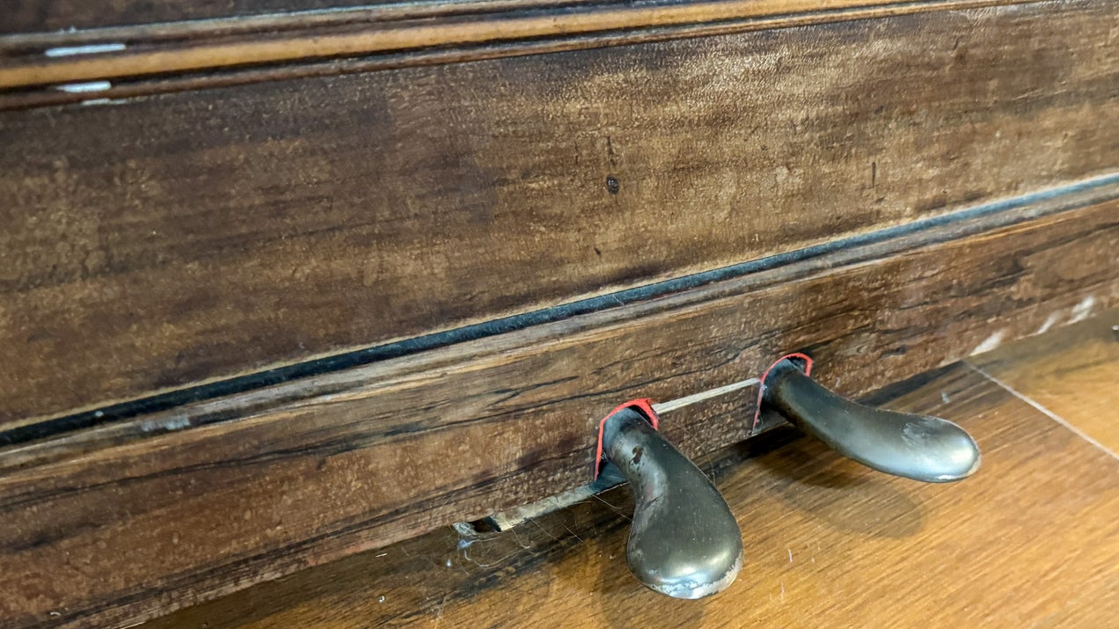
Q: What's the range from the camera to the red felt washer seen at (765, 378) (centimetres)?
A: 68.0 cm.
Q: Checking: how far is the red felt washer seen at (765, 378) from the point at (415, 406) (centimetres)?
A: 17.9 cm.
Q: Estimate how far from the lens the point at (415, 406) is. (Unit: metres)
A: 0.583 m.
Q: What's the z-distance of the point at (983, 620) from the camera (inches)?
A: 25.6 in.
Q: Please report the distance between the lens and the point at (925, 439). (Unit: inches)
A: 25.3 in.
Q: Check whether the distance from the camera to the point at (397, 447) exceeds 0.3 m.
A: Yes.
